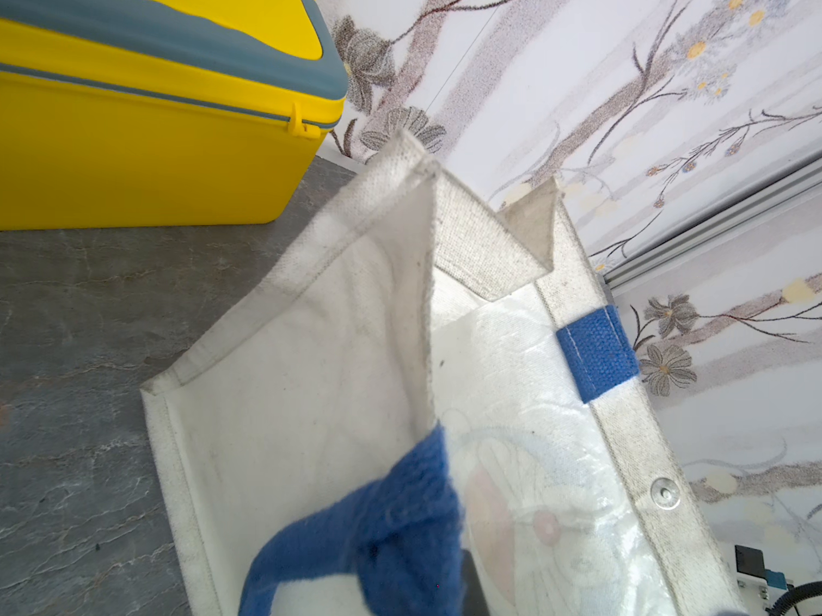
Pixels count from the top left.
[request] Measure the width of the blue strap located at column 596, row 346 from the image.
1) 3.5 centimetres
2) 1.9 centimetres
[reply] 1
